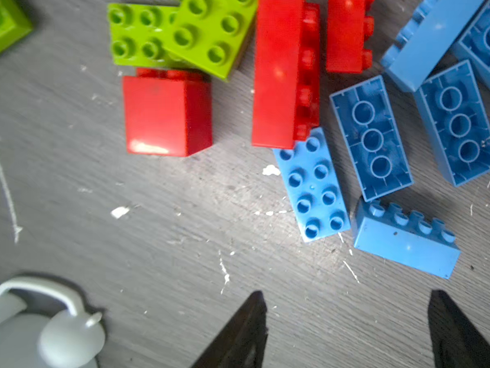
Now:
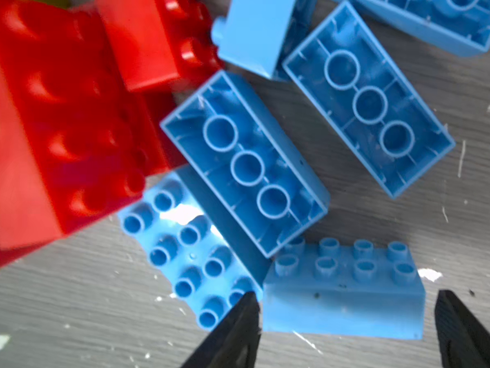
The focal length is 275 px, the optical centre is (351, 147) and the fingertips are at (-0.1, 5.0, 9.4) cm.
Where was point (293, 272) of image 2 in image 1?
[381, 215]
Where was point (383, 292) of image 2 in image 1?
[435, 243]
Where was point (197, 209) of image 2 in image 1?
[328, 157]
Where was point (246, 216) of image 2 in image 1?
[361, 171]
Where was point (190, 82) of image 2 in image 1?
[352, 74]
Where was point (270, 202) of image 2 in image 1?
[377, 166]
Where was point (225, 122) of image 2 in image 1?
[368, 106]
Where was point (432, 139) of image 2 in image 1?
[486, 158]
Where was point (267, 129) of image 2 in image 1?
[394, 120]
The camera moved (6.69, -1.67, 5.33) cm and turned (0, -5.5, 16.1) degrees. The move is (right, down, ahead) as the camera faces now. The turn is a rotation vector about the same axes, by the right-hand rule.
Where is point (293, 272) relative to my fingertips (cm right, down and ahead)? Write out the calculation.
Match in image 1: (381, 215)
Lens distortion: small
With the camera's turn undone = (381, 215) rotated by (0, 5.5, -16.1) degrees = (426, 201)
Shift in x = 426 - 293 = 133 px
Pixels from centre = 426 - 351 = 75 px
Depth = (focal length * move right - pixels from centre * move ahead) / shift = (275 * 6.69 - 75 * 5.33) / 133 = (1839.75 - 399.75) / 133 = 1440 / 133 = 10.8 cm
Right of the camera ≈ -2.3 cm
Down from the camera ≈ 4.6 cm
Offset = (right, down, depth) - fingertips = (-2.3, 4.6, 10.8) - (-0.1, 5.0, 9.4) = (-2.2, -0.4, 1.4) cm
Would closing now pinch that exact spot? maybe
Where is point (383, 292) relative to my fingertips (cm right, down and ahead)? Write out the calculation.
Match in image 1: (435, 243)
Lens distortion: small
With the camera's turn undone = (435, 243) rotated by (0, 5.5, -16.1) degrees = (489, 215)
Shift in x = 489 - 383 = 106 px
Pixels from centre = 489 - 351 = 138 px
Depth = (focal length * move right - pixels from centre * move ahead) / shift = (275 * 6.69 - 138 * 5.33) / 106 = (1839.75 - 735.54) / 106 = 1104.21 / 106 = 10.4 cm
Right of the camera ≈ 1.2 cm
Down from the camera ≈ 5.1 cm
Offset = (right, down, depth) - fingertips = (1.2, 5.1, 10.4) - (-0.1, 5.0, 9.4) = (1.3, 0.1, 1.0) cm
Would closing now pinch that exact spot? maybe
